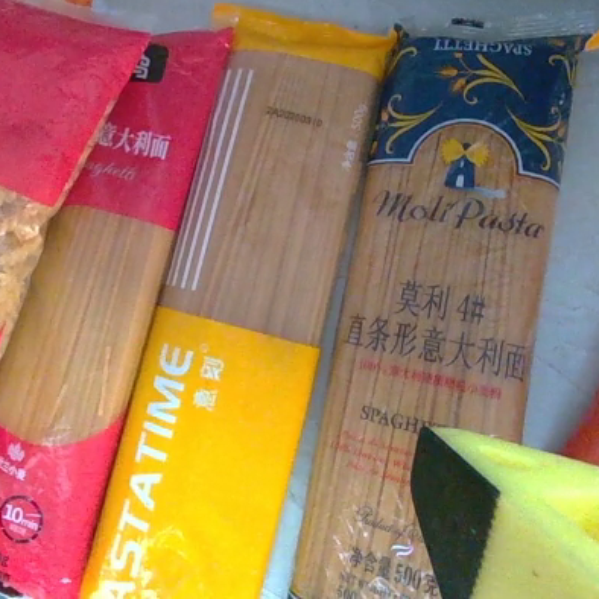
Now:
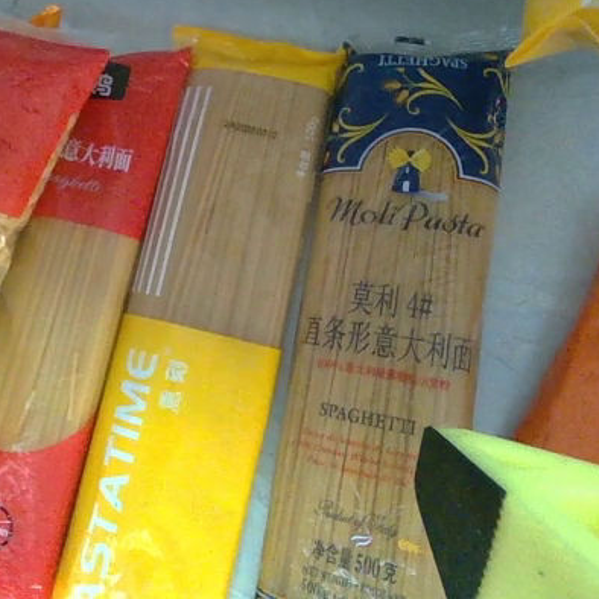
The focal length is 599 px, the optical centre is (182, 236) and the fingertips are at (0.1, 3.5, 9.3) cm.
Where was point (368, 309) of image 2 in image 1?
[415, 310]
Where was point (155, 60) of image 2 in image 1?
[195, 40]
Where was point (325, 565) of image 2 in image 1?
[362, 573]
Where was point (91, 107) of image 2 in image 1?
[128, 90]
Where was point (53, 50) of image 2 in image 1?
[91, 32]
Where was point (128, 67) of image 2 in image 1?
[166, 48]
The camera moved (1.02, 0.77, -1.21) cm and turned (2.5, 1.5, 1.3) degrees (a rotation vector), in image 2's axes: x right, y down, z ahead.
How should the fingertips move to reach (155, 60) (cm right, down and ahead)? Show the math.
Same point in image 1: (195, 40)
Lens distortion: small
Without the rotation = (195, 40) rotated by (-2.5, -1.5, -1.3) degrees = (175, 69)
Parallax in x = 175 - 155 = 20 px
Pixels from centre = 175 - 182 = -7 px
Depth = (focal length × move right - pixels from centre × move ahead) / parallax = (599 × 1.02 - (-7) × (-1.21)) / 20 = (610.98 - 8.47) / 20 = 602.51 / 20 = 30.1 cm
Right of the camera = (x - centre x) × depth / focal length = (155 - 182) × 30.1 / 599 = -1.4 cm
Down from the camera = (y - centre y) × depth / focal length = (60 - 236) × 30.1 / 599 = -8.8 cm
Offset = (right, down, depth) - fingertips = (-1.4, -8.8, 30.1) - (0.1, 3.5, 9.3) = (-1.5, -12.3, 20.8) cm
Is that point where the fingertips would close? no
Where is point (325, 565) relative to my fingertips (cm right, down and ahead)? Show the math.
Same point in image 1: (362, 573)
Lens distortion: small
Without the rotation = (362, 573) rotated by (-2.5, -1.5, -1.3) degrees = (357, 601)
Parallax in y = 601 - 565 = 36 px
Pixels from centre = 601 - 236 = 365 px
Depth = (focal length × move down - pixels from centre × move ahead) / parallax = (599 × 0.77 - 365 × (-1.21)) / 36 = (461.23 - (-441.65)) / 36 = 902.88 / 36 = 25.1 cm
Right of the camera = (x - centre x) × depth / focal length = (325 - 182) × 25.1 / 599 = 6.0 cm
Down from the camera = (y - centre y) × depth / focal length = (565 - 236) × 25.1 / 599 = 13.8 cm
Offset = (right, down, depth) - fingertips = (6.0, 13.8, 25.1) - (0.1, 3.5, 9.3) = (5.9, 10.3, 15.8) cm
Is that point where the fingertips would close? no
